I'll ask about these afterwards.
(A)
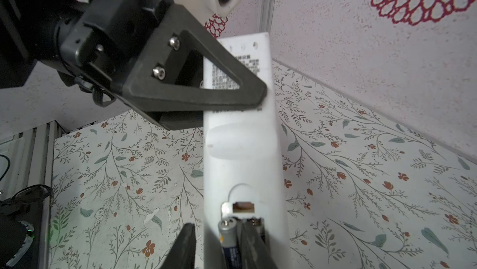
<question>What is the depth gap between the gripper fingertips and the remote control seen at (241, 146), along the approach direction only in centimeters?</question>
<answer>~3.0 centimetres</answer>
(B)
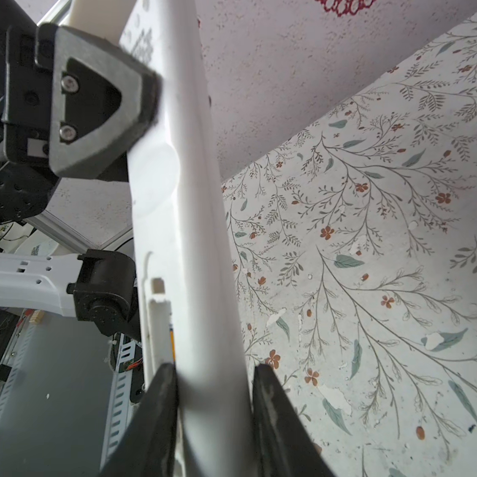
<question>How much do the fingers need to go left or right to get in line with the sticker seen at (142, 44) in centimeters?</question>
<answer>2.7 centimetres to the left</answer>
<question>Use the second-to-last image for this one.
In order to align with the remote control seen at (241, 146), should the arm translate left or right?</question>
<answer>Right</answer>
